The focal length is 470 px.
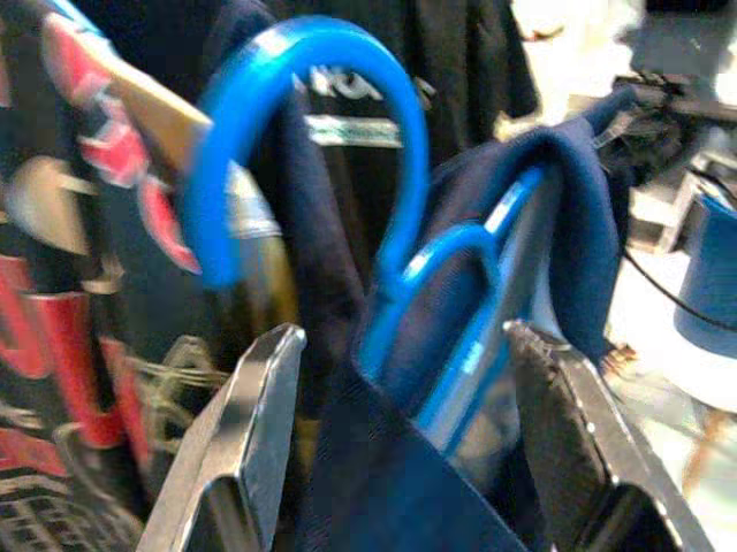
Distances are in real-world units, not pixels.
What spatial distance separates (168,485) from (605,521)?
6.3 centimetres

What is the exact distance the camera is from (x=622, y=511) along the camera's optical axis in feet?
0.212

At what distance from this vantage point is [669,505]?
6.1 cm

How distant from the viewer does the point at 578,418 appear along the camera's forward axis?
0.075 metres

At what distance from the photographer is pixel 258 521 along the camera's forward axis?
0.072 meters

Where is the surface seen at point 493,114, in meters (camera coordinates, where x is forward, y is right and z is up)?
(0.565, 0.151, 0.198)

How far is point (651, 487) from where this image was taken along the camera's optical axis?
6.3 centimetres

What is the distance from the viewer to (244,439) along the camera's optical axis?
71 millimetres

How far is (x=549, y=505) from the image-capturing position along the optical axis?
0.080m

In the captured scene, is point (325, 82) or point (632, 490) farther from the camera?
point (325, 82)

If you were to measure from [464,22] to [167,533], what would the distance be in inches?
22.74

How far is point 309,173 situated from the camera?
0.198 meters

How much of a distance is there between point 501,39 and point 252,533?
599mm

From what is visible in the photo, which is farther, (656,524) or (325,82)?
(325,82)

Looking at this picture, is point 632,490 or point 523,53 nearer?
point 632,490

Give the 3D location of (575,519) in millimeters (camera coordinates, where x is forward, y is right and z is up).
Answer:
(72, 32, -38)

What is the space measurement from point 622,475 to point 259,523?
0.055m

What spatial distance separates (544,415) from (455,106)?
522 mm

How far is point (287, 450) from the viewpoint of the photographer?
0.093m

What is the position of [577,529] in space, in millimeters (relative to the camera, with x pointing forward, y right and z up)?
(71, 32, -39)
